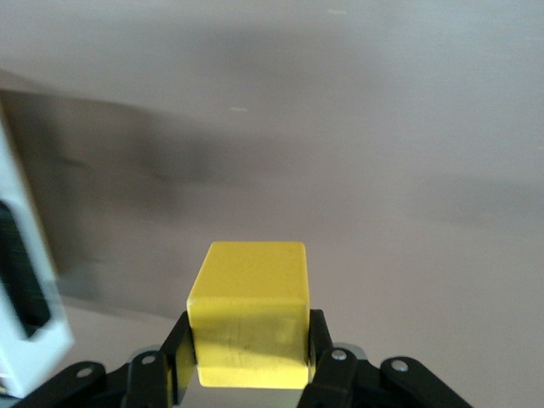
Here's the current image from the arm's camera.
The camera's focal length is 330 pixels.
Operator: In this image, is the yellow block narrower than 10 cm?
Robot: Yep.
Operator: What's the depth to the yellow block, in centimetres?
Robot: 13.4
